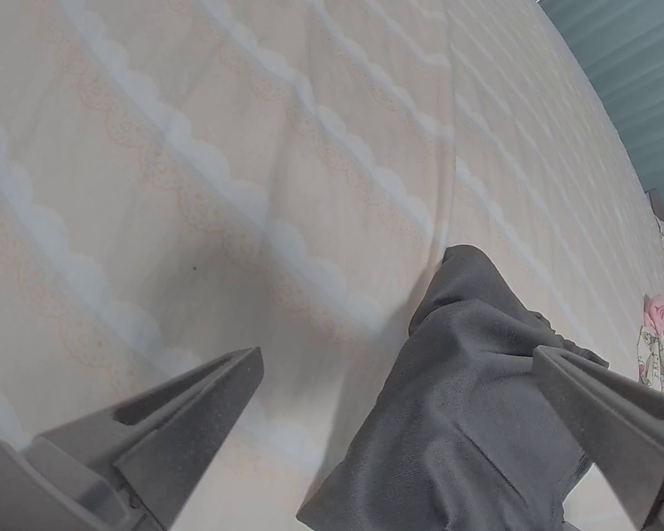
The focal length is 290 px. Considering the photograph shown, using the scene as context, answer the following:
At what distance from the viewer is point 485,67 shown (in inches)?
10.62

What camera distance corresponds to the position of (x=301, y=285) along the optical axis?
149 millimetres

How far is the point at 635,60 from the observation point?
624 millimetres

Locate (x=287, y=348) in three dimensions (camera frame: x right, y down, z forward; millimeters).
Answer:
(-22, 40, 141)

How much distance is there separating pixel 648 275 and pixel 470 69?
0.881m

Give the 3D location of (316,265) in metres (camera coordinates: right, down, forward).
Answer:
(-0.008, 0.000, 0.154)

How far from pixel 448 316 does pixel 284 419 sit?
100 millimetres

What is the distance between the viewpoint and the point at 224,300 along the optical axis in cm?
13.2

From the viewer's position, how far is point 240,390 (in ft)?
0.295

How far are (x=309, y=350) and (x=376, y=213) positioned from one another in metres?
0.088

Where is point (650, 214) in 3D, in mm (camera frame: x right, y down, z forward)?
(1426, -167, 799)

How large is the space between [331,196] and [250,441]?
13.1 cm

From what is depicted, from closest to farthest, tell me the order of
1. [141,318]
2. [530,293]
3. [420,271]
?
[141,318]
[420,271]
[530,293]

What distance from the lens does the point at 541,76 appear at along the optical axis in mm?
366

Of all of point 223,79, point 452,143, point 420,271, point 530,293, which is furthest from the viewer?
point 530,293

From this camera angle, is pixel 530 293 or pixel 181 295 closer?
pixel 181 295

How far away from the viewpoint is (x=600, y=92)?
33.84 inches

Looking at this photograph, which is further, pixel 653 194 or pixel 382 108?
pixel 653 194

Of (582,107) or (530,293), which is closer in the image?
(530,293)

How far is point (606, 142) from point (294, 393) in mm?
1000

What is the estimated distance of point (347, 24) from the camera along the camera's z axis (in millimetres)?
187

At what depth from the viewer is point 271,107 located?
0.152 m

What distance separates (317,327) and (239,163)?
9.1 centimetres
